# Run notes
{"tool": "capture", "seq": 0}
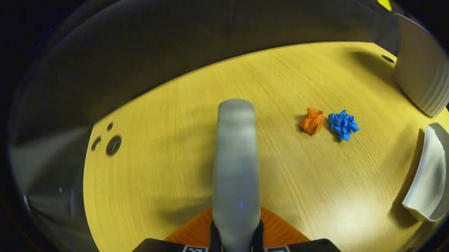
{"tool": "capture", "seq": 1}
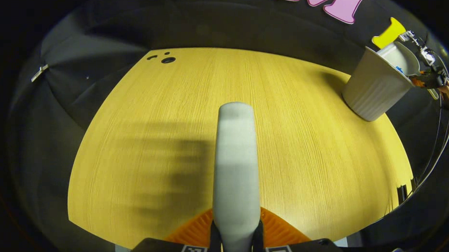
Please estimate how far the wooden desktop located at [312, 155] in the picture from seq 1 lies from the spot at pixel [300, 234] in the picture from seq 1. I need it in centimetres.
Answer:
26.9 cm.
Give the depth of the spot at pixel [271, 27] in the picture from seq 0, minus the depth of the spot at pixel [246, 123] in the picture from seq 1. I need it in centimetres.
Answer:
15.0 cm.
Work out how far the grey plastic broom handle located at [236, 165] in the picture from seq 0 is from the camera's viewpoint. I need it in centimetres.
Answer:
11.8 cm.
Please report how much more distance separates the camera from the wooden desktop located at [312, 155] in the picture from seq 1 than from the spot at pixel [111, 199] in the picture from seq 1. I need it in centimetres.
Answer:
8.0 cm.
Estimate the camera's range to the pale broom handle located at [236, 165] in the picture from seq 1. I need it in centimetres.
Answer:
11.1 cm.
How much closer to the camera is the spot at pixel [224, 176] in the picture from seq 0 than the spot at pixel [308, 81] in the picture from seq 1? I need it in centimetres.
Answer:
37.1 cm.
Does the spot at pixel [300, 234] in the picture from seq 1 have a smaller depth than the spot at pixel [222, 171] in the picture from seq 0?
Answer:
Yes.
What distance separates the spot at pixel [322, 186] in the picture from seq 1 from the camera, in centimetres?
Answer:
24.6 cm.
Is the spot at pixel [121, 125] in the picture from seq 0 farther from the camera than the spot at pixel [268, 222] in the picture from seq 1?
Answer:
Yes.
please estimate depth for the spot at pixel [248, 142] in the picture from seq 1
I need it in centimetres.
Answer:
12.3 cm.
